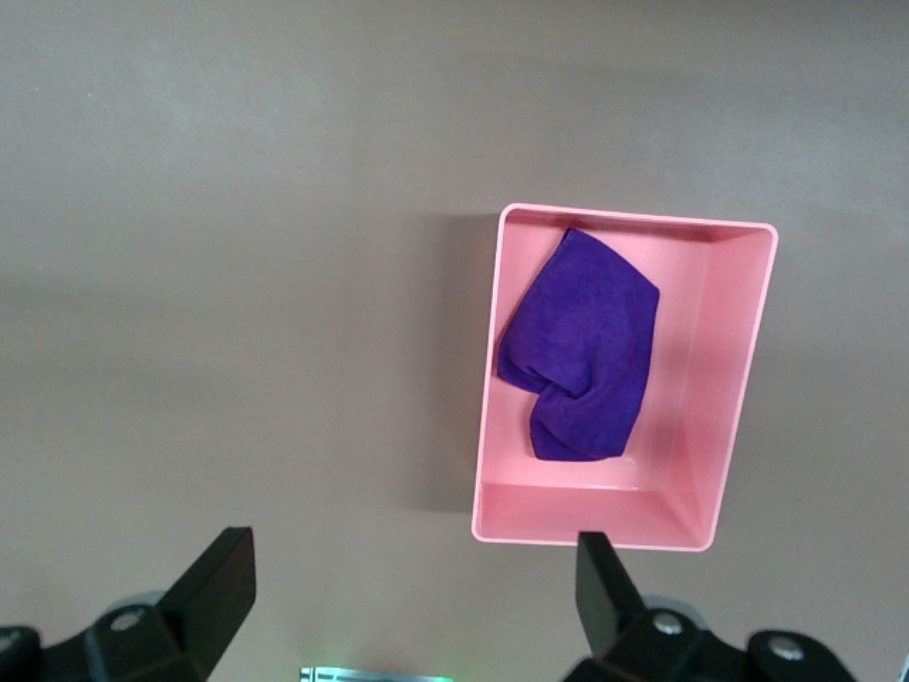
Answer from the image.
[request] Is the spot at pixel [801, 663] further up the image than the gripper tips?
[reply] No.
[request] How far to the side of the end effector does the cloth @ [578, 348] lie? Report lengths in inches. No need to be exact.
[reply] 5 in to the right.
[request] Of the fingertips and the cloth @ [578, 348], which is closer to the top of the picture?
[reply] The cloth @ [578, 348].
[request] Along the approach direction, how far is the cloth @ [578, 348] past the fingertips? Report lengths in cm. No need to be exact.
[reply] 40 cm.
